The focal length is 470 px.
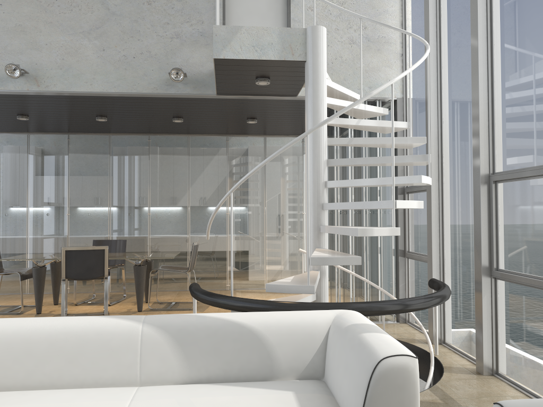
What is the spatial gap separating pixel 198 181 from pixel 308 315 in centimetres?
567

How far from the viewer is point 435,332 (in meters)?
4.33

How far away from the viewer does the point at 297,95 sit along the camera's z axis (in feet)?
18.1

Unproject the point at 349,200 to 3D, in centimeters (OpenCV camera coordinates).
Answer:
(93, -3, 562)

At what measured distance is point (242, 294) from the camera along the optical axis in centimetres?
766

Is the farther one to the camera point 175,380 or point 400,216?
point 400,216

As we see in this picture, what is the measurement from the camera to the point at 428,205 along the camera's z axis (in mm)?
4788

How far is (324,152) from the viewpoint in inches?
167

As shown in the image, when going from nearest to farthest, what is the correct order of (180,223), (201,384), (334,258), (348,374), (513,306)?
1. (348,374)
2. (201,384)
3. (334,258)
4. (513,306)
5. (180,223)

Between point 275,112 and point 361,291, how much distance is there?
263cm

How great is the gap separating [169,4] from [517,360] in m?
4.98

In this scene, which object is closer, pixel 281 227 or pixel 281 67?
pixel 281 67

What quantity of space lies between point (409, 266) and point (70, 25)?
478cm

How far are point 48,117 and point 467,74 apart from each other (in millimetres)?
5513

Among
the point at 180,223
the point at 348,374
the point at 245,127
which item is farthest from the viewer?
the point at 180,223

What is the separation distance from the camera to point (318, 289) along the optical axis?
4.18 m

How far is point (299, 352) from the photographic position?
8.66 feet

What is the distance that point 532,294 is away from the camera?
334cm

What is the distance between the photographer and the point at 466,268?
14.0ft

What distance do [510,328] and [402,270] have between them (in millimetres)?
2037

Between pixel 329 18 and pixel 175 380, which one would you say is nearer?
pixel 175 380

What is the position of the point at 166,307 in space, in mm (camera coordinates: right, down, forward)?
(-1492, 1470, 6667)

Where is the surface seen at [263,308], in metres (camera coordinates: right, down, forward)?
(-0.05, 0.72, 3.24)
